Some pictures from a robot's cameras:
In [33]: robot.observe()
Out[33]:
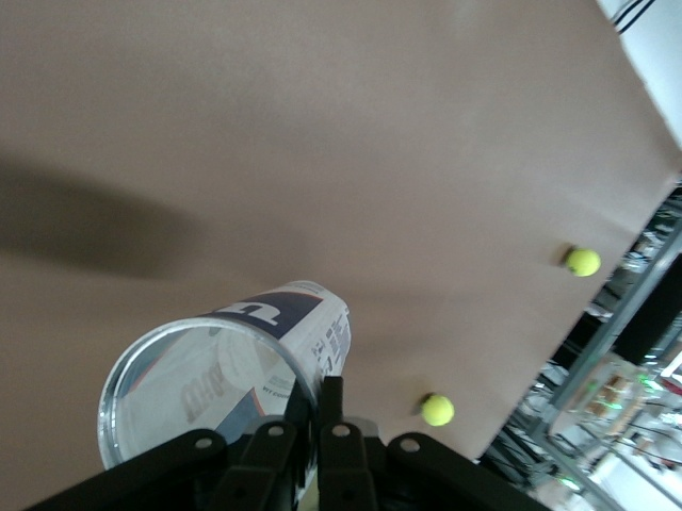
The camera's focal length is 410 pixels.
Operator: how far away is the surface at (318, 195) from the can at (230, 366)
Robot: 29.3cm
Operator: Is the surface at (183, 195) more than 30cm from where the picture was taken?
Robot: yes
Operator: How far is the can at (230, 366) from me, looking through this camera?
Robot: 22.0cm
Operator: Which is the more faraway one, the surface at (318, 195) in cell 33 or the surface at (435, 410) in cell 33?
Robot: the surface at (435, 410) in cell 33
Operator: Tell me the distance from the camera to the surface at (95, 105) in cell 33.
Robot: 31.4cm
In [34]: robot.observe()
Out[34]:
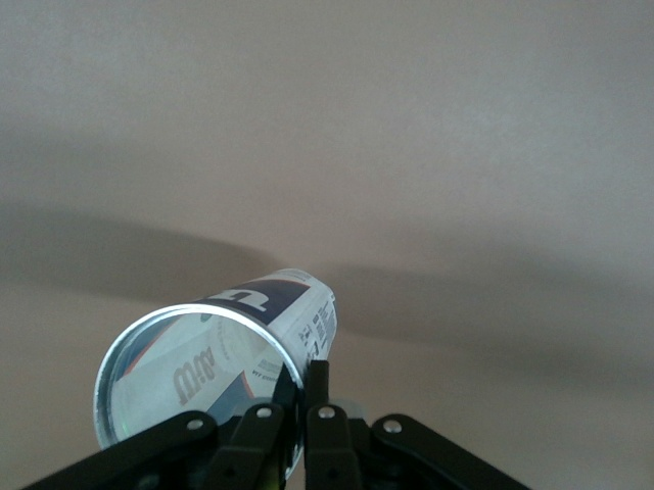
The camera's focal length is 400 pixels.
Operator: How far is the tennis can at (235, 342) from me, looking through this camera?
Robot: 23.8cm
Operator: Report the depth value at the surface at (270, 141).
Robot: 38.2cm
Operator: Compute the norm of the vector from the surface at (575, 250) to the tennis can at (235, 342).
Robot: 40.1cm
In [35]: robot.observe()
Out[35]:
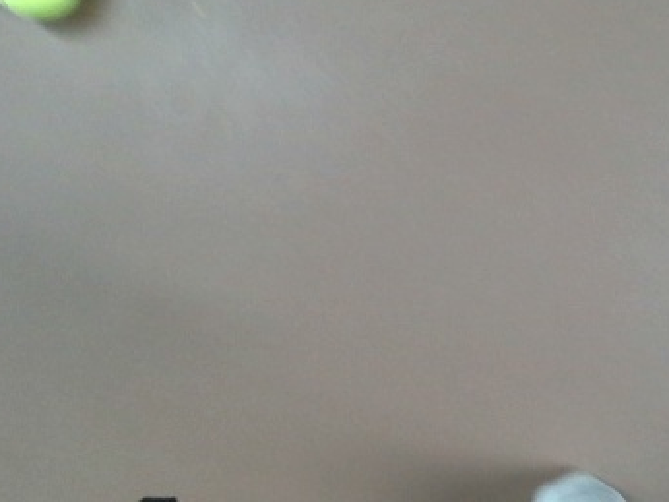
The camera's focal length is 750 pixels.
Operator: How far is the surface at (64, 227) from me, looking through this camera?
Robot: 64.2cm
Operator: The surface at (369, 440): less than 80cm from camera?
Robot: yes
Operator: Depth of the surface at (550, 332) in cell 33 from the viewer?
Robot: 126.1cm
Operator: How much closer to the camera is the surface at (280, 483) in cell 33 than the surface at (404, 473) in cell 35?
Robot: 48.8cm
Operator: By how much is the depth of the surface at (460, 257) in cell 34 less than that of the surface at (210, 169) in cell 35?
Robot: 18.3cm
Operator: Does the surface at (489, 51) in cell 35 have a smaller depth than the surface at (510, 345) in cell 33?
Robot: yes
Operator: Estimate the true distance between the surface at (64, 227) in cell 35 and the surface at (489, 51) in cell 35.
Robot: 36.7cm
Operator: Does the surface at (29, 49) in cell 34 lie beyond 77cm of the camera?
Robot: no
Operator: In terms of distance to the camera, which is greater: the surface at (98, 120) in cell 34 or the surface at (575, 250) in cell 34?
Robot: the surface at (575, 250) in cell 34
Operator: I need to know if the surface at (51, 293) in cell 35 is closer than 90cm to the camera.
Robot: yes
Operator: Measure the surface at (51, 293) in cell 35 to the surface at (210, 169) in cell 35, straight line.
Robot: 16.5cm
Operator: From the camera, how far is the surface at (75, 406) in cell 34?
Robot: 43.5cm
